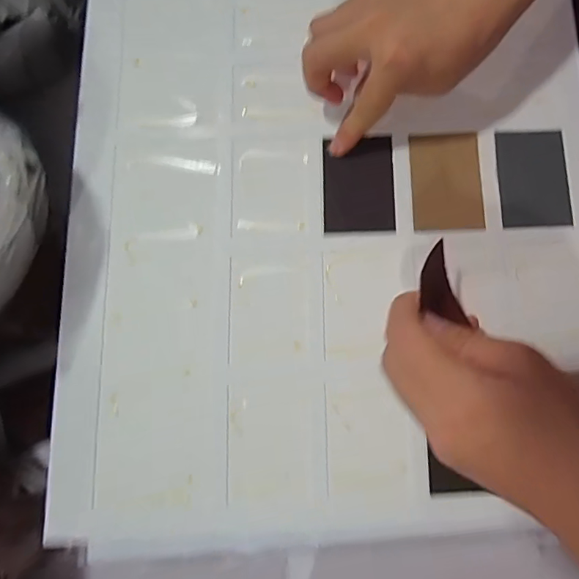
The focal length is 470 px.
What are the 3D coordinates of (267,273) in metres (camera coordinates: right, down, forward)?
(-0.012, -0.013, 0.317)

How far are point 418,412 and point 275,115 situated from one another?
213 mm

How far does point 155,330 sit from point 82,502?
0.10m

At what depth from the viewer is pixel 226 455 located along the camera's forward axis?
0.32 metres

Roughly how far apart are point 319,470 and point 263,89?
25.1cm

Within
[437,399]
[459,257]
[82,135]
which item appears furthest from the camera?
[82,135]

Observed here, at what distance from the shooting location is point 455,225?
0.986ft

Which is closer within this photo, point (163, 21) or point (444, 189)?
point (444, 189)

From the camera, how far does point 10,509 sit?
13.34 inches

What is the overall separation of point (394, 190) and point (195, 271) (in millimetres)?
142

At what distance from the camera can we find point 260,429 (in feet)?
1.04

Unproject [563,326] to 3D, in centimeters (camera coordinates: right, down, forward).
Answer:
(17.5, 2.3, 28.9)

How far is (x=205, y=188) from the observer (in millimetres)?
324

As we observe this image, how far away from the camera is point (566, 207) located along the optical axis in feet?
0.95

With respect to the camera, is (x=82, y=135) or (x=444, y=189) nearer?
(x=444, y=189)

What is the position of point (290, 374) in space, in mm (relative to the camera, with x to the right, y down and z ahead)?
(3, 50, 314)

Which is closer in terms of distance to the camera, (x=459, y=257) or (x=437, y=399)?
(x=437, y=399)

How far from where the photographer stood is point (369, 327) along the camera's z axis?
307 mm

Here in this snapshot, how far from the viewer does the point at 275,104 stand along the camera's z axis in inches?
12.61

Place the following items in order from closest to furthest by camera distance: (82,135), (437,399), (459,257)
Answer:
(437,399)
(459,257)
(82,135)

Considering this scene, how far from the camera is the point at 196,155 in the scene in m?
0.33

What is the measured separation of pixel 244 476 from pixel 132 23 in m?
0.32

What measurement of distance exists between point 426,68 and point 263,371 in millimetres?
207
